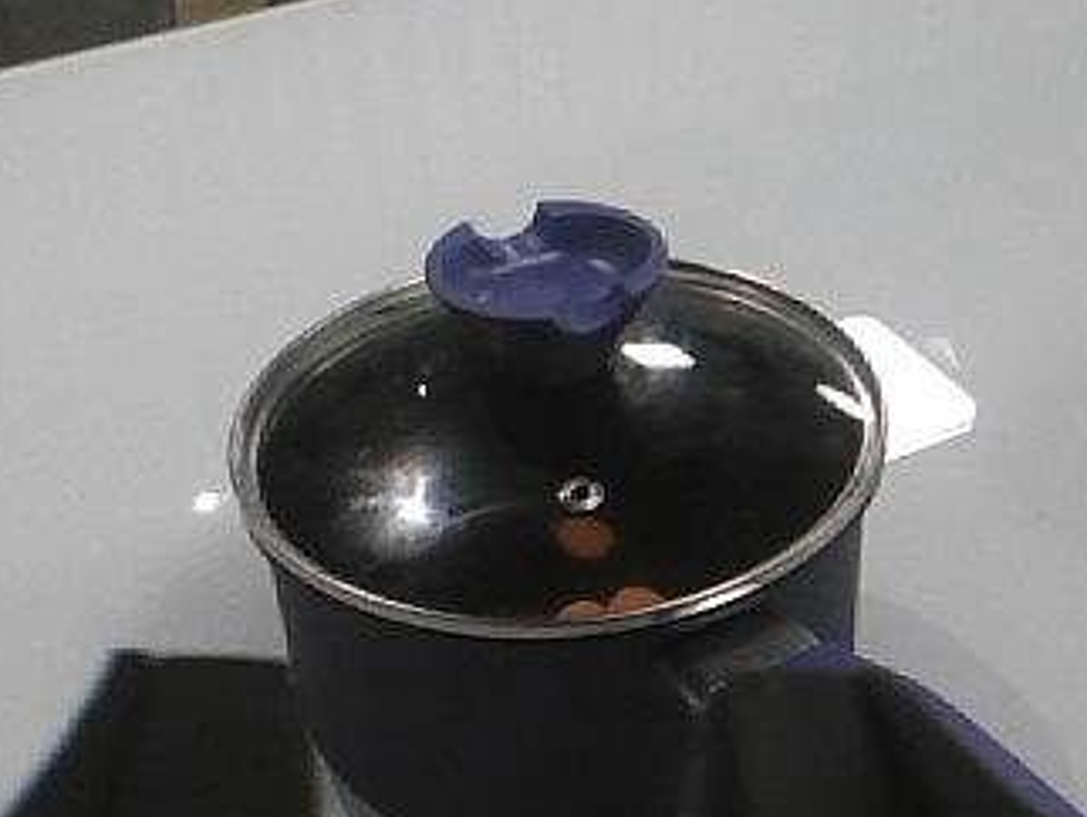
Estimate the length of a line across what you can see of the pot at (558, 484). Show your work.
True span ≈ 17.9 cm
Edges: (332, 760), (754, 281)
Span in the image = √((754 − 332)² + (760 − 281)²) = 638 px
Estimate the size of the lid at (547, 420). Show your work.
True span ≈ 16.9 cm
Edges: (241, 420), (879, 420)
Span in the image = 879 − 241 = 638 px
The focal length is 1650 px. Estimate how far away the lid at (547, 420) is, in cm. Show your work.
Distance = focal length × true span ÷ span in the image = 1650 × 16.9 ÷ 638 = 43.7 cm
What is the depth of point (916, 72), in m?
0.814
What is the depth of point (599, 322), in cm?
39.1
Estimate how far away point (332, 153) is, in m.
0.790
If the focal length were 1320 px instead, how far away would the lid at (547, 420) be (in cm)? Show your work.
Distance = focal length × true span ÷ span in the image = 1320 × 16.9 ÷ 638 = 35.0 cm
